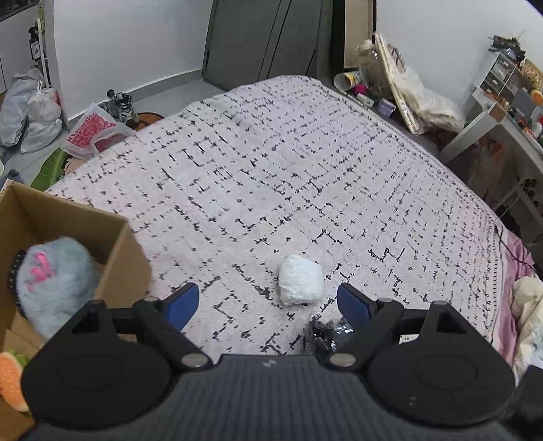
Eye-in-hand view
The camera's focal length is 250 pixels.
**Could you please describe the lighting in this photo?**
Bright and fairly even.

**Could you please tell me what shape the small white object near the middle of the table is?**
It has a roughly rounded, slightly elongated shape.

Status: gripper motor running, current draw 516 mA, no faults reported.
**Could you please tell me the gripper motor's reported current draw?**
516 mA.

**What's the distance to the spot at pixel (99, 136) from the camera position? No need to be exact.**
30 inches.

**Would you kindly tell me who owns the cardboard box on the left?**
I'm sorry, but the photo doesn't show who owns the cardboard box.

